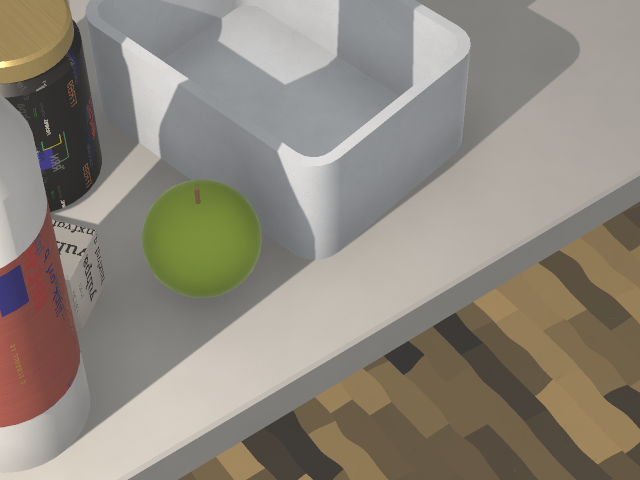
### I need the actual distance from pixel [306, 211] to the bin at [291, 95], not the on-screen one.
(a) 1.5 in
(b) 5.0 in
(c) 2.7 in
(d) 9.3 in
b

### How far is the bin at [291, 95] from where the picture was taken?
(a) 24.6 in
(b) 51.6 in
(c) 17.0 in
(d) 35.6 in
d

### Compute the depth of pixel [107, 63] in camera coordinates.
(a) 151.3 in
(b) 33.6 in
(c) 71.3 in
b

### Quick check: how far is pixel [110, 237] from pixel [385, 93]?
(a) 10.6 in
(b) 7.4 in
(c) 15.2 in
(d) 21.8 in
b

### Depth check: is pixel [110, 237] in front of pixel [34, 287] from the camera's point of view?
(a) No
(b) Yes
a

